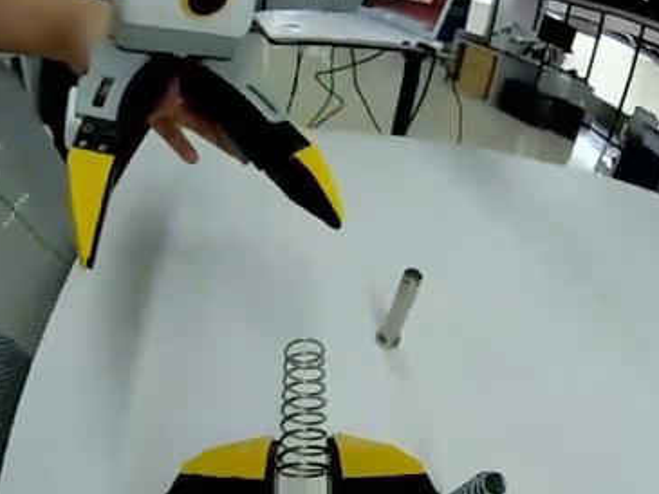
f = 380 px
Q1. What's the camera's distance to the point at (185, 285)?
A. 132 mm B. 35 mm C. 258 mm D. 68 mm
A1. C

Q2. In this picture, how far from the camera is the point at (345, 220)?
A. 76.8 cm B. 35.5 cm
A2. B

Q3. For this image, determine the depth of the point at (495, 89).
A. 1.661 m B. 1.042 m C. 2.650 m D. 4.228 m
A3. D

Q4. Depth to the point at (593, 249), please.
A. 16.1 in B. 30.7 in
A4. A

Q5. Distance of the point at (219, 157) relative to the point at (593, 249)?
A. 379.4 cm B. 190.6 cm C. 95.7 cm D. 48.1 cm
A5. D

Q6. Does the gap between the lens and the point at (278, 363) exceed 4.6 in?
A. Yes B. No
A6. A

